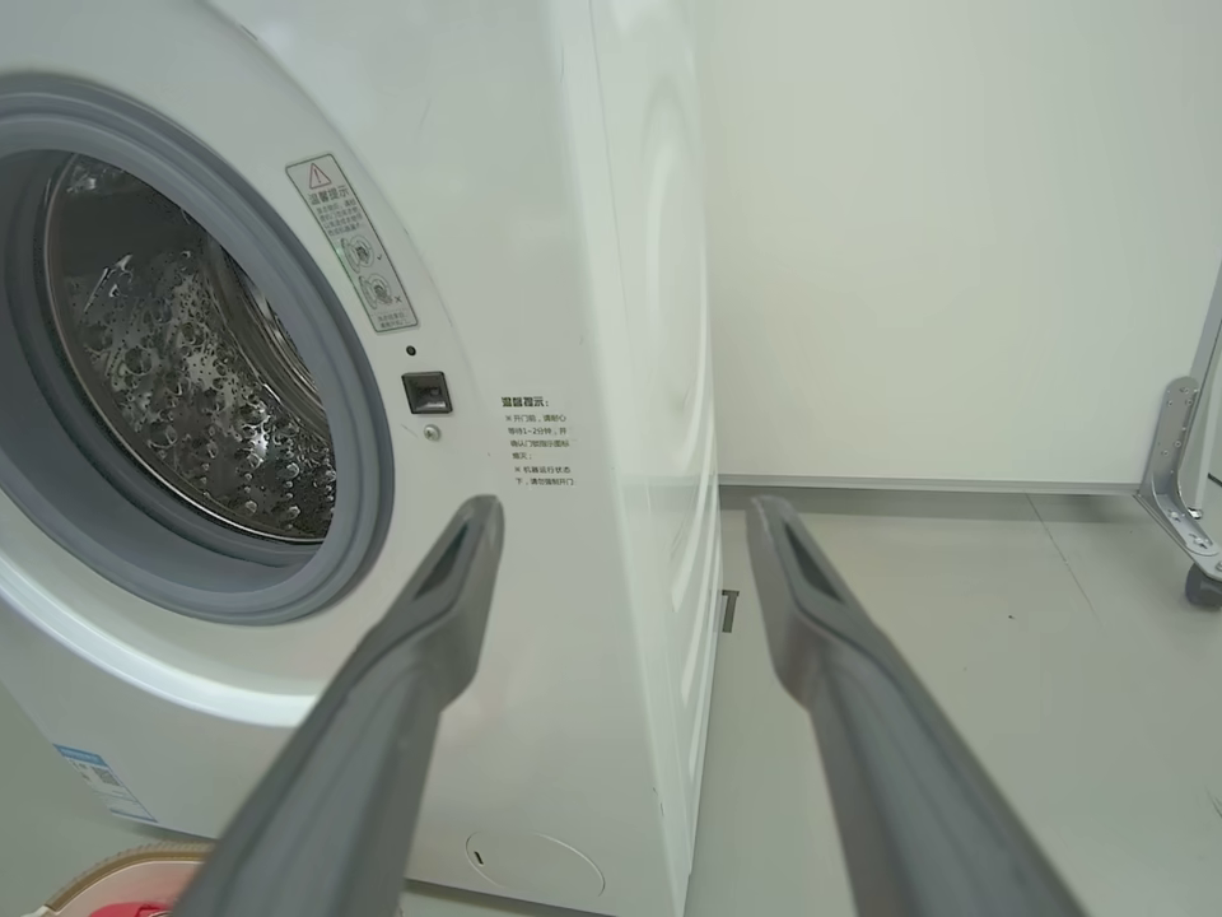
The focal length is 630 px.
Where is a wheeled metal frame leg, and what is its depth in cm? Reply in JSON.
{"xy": [1214, 575], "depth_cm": 72.9}
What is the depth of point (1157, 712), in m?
0.650
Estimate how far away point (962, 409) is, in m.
0.883
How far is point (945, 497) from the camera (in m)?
1.044
